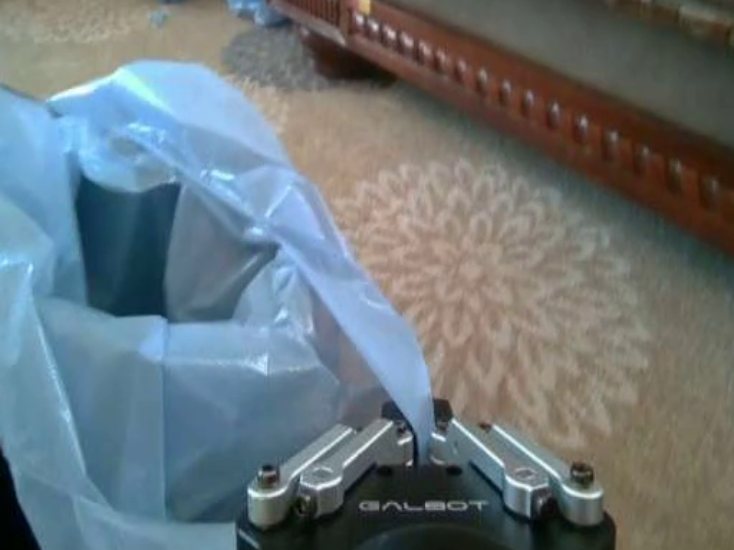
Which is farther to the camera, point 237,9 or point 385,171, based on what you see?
point 237,9

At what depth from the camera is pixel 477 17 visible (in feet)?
2.20

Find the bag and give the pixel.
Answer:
(135,335)

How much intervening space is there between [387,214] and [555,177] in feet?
0.96

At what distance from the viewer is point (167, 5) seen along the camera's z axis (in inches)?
48.28

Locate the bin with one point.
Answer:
(128, 243)

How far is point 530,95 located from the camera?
64.0cm

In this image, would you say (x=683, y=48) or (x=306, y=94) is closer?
(x=683, y=48)

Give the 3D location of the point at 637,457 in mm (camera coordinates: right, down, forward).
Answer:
(270, 137, 460)

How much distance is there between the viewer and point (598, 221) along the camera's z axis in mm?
687

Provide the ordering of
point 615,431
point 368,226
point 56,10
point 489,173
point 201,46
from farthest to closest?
point 56,10
point 201,46
point 489,173
point 368,226
point 615,431

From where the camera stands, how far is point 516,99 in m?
0.66

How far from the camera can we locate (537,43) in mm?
619

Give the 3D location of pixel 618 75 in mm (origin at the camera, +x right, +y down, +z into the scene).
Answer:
(309, -184, 558)

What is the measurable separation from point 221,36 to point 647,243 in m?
0.95

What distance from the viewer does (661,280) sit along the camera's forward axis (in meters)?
0.61

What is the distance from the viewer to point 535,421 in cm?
48.4

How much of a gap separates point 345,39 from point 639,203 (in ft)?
1.78

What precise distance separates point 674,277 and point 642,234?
0.244 feet
